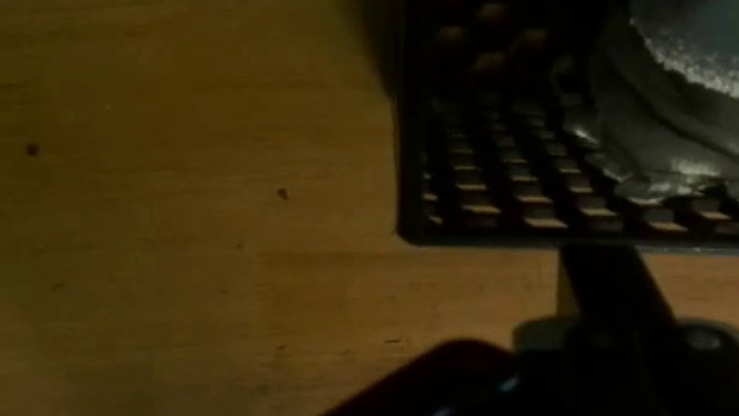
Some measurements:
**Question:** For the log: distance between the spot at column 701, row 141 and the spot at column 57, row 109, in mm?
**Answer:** 228 mm

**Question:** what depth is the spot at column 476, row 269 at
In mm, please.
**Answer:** 349 mm

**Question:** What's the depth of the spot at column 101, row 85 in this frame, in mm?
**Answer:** 326 mm

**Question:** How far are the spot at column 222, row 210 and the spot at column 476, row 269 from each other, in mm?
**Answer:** 102 mm

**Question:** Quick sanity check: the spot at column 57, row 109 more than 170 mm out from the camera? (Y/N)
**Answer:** Y

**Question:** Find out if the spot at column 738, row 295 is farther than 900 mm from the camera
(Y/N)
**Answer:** N

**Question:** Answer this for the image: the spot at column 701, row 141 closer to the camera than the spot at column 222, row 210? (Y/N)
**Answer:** Y

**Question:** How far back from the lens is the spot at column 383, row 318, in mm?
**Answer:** 358 mm

